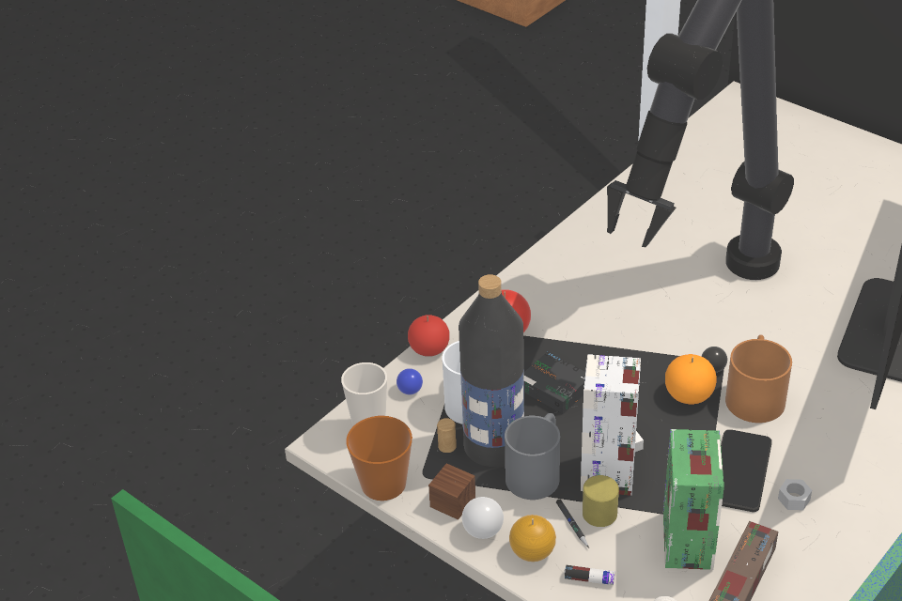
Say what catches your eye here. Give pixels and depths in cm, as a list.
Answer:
- nut (795, 488): 204.4 cm
- battery (589, 575): 193.4 cm

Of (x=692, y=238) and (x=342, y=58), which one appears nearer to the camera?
(x=692, y=238)

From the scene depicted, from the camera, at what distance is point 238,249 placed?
12.035ft

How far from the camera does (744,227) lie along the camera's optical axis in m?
2.36

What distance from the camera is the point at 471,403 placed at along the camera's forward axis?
6.685 feet

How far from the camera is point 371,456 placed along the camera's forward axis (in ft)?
6.87

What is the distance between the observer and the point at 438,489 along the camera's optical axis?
2018mm

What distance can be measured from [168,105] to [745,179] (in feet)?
7.51

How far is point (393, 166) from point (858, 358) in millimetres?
1899

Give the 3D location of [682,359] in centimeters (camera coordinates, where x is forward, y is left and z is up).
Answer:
(216.2, -34.1, -8.7)

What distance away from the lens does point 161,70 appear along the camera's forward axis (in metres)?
4.32

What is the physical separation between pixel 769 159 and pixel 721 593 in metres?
0.71

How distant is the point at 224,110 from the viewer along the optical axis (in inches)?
163.19

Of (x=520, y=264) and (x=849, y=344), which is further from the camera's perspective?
(x=520, y=264)

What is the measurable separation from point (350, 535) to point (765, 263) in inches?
41.86

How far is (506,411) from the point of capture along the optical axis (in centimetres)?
203.7

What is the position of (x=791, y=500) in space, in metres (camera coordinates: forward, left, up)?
(2.013, -0.467, -0.274)

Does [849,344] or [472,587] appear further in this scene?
[472,587]
